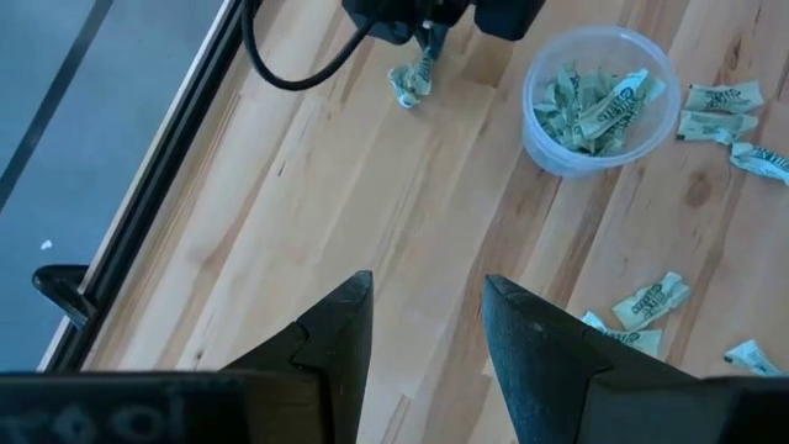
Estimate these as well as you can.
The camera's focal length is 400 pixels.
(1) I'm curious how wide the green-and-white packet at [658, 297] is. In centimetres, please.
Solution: 3 centimetres
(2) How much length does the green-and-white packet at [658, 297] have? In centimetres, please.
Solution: 6 centimetres
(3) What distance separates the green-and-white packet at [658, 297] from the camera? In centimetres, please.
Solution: 33 centimetres
